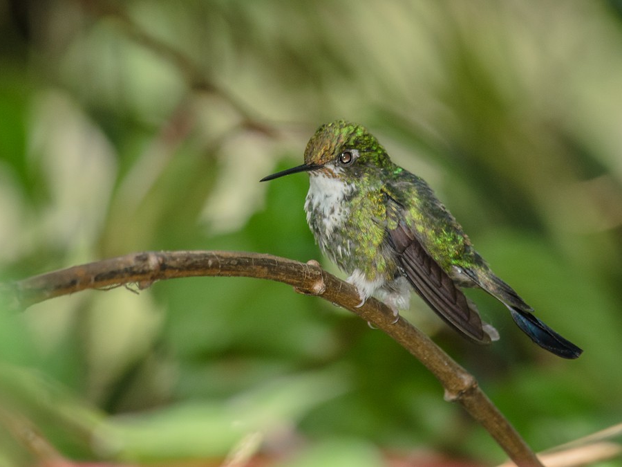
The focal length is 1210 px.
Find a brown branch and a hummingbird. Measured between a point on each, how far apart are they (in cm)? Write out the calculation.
Brown branch: pixel (304, 284), depth ≈ 21.4 cm
Hummingbird: pixel (401, 238), depth ≈ 26.1 cm
Difference across the image ≈ 2.6 cm
Depth difference = 26.1 - 21.4 = 4.7 cm
Straight-line distance = √(difference across the image² + depth difference²) = √(2.6² + 4.7²) = 5.4 cm
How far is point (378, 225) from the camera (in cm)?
26.7
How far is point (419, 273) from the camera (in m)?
0.255
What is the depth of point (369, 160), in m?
0.269
